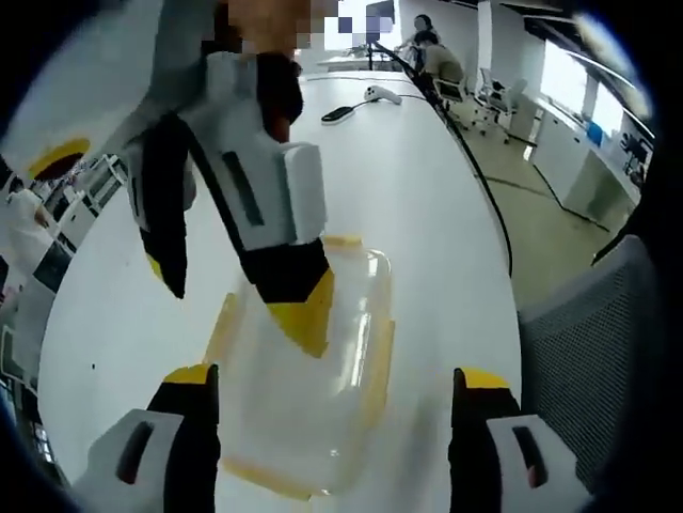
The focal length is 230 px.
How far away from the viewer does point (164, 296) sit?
24.5cm

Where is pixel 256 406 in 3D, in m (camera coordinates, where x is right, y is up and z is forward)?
(-0.075, -0.131, 0.168)

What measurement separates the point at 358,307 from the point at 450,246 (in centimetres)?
13.6

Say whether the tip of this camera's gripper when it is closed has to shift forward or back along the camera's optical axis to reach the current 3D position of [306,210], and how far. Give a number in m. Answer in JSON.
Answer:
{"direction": "back", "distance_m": 0.060}

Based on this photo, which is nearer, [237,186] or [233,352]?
[237,186]

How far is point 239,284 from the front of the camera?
9.64 inches

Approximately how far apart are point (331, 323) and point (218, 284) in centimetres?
14.8

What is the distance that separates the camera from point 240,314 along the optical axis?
223mm

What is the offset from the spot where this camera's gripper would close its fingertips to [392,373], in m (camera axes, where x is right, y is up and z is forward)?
(0.050, -0.045, 0.054)

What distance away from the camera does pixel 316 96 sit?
683 mm

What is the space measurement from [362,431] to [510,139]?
3713mm

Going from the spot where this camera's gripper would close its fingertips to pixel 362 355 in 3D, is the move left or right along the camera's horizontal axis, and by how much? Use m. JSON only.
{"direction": "right", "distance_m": 0.024}

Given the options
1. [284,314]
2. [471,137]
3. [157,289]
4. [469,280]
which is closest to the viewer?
[284,314]

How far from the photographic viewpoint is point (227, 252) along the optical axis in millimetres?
274

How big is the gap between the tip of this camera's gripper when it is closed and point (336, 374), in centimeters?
7.5

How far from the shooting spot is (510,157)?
1.860 metres

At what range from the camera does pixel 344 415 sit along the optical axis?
161mm

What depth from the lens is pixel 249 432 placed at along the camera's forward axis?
15.3cm

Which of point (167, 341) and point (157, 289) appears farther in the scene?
point (157, 289)

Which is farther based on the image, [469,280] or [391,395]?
[469,280]

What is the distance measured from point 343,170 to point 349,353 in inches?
11.13

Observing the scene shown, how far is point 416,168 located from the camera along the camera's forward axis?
0.342 m

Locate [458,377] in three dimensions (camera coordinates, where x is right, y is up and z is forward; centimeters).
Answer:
(5.9, -5.6, 9.0)

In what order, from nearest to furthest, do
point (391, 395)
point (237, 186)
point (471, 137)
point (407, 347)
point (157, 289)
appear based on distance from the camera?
point (237, 186) < point (391, 395) < point (407, 347) < point (157, 289) < point (471, 137)

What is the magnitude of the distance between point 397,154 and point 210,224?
345 millimetres

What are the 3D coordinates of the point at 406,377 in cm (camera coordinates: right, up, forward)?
(6.0, -9.9, 17.4)

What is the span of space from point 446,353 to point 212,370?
18.9 cm
